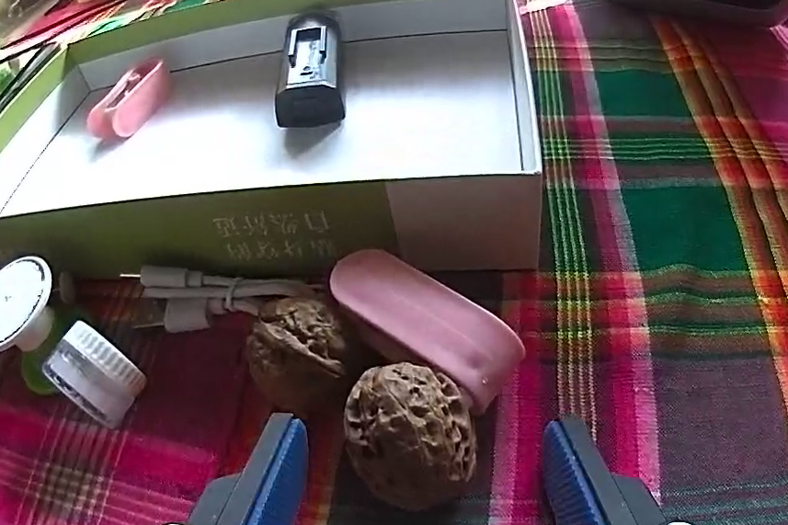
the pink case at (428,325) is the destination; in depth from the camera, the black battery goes closer
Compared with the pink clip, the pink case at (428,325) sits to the right in the photo.
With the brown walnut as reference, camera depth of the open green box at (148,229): farther.
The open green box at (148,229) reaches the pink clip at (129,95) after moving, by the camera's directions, 54 millimetres to the left, 71 millimetres up and 73 millimetres forward.
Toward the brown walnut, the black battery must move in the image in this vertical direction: down.
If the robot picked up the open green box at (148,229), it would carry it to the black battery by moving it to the right in the frame.
